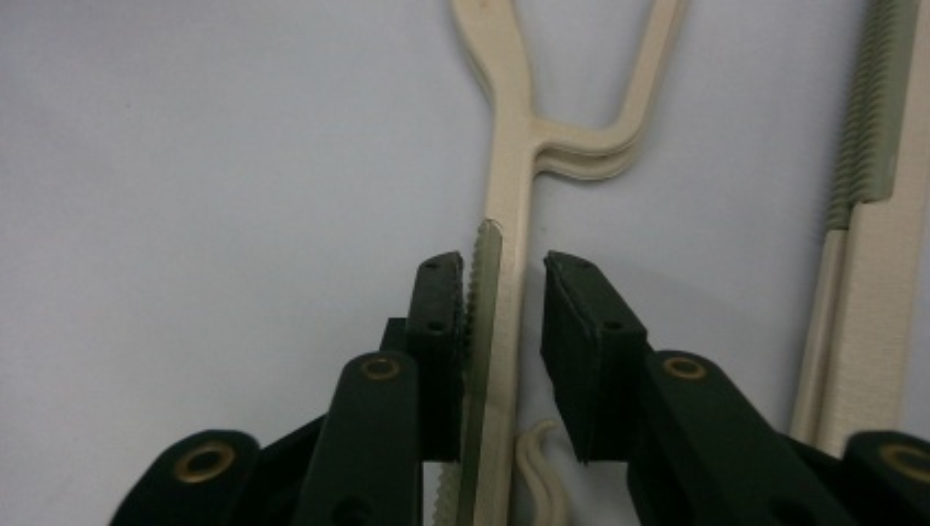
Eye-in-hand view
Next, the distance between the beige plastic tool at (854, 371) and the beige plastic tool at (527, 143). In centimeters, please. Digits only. 8.3
